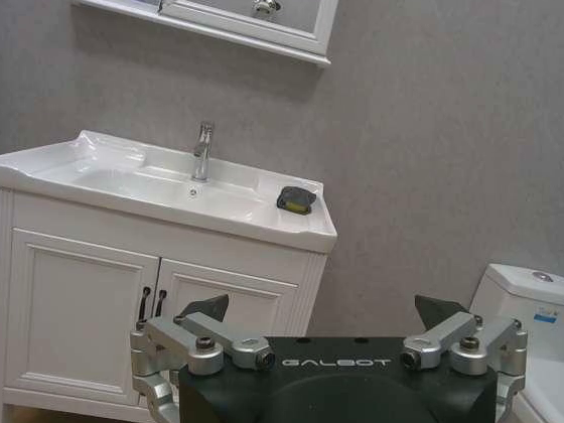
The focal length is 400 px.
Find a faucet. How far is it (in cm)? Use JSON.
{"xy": [201, 149], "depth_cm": 117.0}
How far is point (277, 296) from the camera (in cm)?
90.4
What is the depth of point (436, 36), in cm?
117.7
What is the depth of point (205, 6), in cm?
107.9
